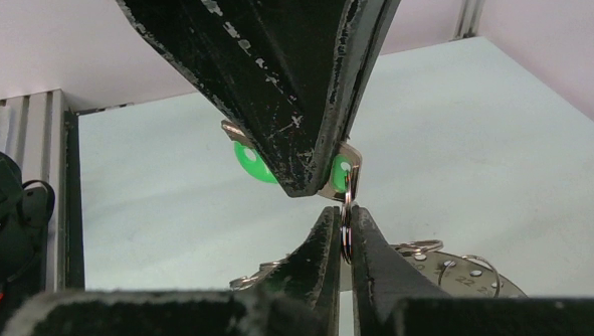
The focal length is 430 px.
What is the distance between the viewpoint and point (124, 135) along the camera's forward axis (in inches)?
24.11

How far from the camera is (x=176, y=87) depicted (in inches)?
29.31

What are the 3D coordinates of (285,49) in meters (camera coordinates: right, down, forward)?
(-0.003, -0.030, 0.111)

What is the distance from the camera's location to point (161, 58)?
0.705m

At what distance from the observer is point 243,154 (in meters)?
0.155

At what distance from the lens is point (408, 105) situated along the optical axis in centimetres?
64.5

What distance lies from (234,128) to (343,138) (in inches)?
1.55

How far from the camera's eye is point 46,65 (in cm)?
66.1

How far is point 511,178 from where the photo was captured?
0.532 metres

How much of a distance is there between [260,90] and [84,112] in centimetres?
64.5

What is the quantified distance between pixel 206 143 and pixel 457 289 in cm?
36.6

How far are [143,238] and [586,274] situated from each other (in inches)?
18.92

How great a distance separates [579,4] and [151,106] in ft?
2.134

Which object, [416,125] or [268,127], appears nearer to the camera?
[268,127]

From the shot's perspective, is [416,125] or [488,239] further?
[416,125]

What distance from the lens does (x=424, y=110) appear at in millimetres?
636

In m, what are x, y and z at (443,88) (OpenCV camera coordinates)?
(0.237, -0.129, 0.675)

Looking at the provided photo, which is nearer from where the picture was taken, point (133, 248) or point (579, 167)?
point (133, 248)

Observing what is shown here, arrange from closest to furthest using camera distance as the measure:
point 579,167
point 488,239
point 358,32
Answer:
point 358,32, point 488,239, point 579,167

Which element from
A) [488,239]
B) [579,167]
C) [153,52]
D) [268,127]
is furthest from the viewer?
[153,52]

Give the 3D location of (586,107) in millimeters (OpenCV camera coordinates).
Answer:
(452, -95, 624)

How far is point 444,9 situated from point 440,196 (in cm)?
46.4

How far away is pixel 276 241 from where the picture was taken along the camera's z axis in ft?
1.568
